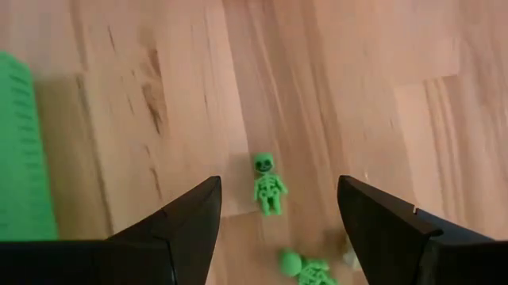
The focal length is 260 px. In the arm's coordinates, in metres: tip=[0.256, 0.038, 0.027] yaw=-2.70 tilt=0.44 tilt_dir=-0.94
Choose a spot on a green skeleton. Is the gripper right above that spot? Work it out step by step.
Green skeleton: pixel (269, 184)
Going straight down, the gripper lands at: (283, 180)
Gap right in the picture ≈ -0.008 m
Gap up in the picture ≈ -0.002 m
Picture right, in the arm's axes = (cos(yaw), sin(yaw)) = (cos(-2.70), sin(-2.70)) = (-0.904, -0.427)
Picture up, in the arm's axes = (-sin(yaw), cos(yaw)) = (0.427, -0.904)
Move = gap right · picture right + gap up · picture up = -0.008 · (-0.904, -0.427) + (-0.002) · (0.427, -0.904) = (0.006, 0.005) m
Target = tip + move = (0.256, 0.038) + (0.006, 0.005) = (0.262, 0.043) m
Distance to move = √(0.006² + 0.005²) = 0.008 m
Lined up (within 0.02 m)? 0.008 < 0.02, so yes
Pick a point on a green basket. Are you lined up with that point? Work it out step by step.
Green basket: pixel (19, 150)
Going straight down, the gripper lands at: (283, 180)
Gap right in the picture ≈ -0.142 m
Gap up in the picture ≈ 0.015 m
Picture right, in the arm's axes = (cos(yaw), sin(yaw)) = (cos(-2.70), sin(-2.70)) = (-0.904, -0.427)
Picture up, in the arm's axes = (-sin(yaw), cos(yaw)) = (0.427, -0.904)
Move = gap right · picture right + gap up · picture up = -0.142 · (-0.904, -0.427) + 0.015 · (0.427, -0.904) = (0.135, 0.047) m
Target = tip + move = (0.256, 0.038) + (0.135, 0.047) = (0.391, 0.085) m
Distance to move = √(0.135² + 0.047²) = 0.143 m
Lined up (within 0.02 m)? 0.143 ≥ 0.02, so no
